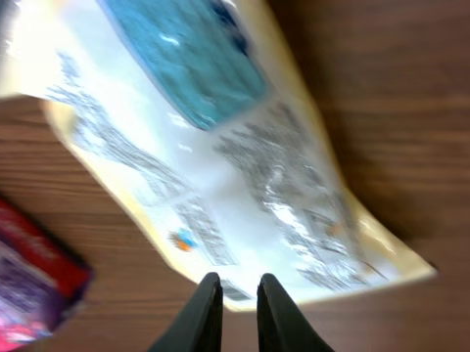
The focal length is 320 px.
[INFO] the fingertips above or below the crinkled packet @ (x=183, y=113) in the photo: Below
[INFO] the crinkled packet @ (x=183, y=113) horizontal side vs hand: Left
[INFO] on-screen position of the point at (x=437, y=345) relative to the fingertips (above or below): Below
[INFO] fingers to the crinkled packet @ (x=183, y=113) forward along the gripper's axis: 5 cm
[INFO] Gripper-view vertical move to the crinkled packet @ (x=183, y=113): Up
